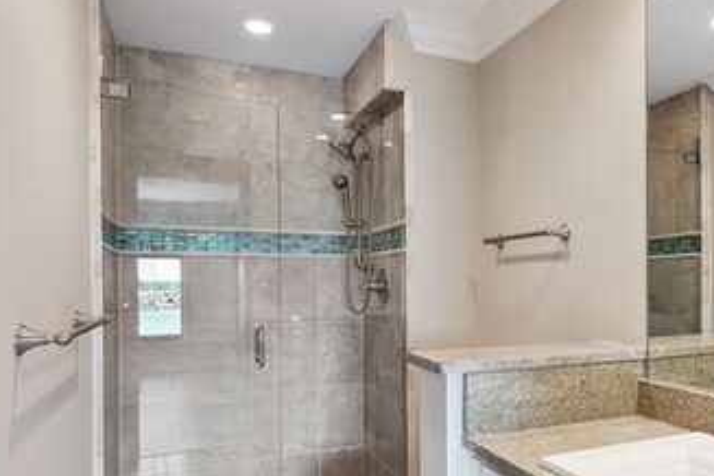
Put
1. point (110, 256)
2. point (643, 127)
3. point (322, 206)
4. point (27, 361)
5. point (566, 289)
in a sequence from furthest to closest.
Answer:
point (322, 206)
point (110, 256)
point (566, 289)
point (643, 127)
point (27, 361)

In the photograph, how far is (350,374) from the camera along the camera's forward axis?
3232 millimetres

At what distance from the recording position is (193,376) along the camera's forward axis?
2997 millimetres

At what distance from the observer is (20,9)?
139 cm

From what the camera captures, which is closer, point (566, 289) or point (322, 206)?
point (566, 289)

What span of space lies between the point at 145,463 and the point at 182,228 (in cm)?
115

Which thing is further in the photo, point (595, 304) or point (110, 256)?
point (110, 256)

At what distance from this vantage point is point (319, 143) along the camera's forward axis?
3.29 meters

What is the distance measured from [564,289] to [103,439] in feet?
5.94

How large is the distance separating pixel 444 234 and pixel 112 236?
144cm

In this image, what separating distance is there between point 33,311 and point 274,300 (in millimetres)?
1786

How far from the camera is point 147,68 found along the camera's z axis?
3.15 metres

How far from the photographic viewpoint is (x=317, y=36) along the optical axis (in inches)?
112

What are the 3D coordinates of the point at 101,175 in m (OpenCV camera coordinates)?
(-0.90, -0.21, 2.36)

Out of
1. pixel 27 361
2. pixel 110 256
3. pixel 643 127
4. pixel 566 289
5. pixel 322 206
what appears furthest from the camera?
pixel 322 206

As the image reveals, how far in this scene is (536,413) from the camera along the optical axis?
145 centimetres

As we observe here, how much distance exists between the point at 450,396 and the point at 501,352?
8.7 inches

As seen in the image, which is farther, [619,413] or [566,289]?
[566,289]

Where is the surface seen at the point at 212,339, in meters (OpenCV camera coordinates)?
(-0.68, 0.52, 3.02)

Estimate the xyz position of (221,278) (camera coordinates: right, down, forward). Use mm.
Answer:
(-641, 218, 3073)

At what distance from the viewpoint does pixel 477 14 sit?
2.51 m

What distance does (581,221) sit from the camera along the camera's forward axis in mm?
1917

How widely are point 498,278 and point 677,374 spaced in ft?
3.39
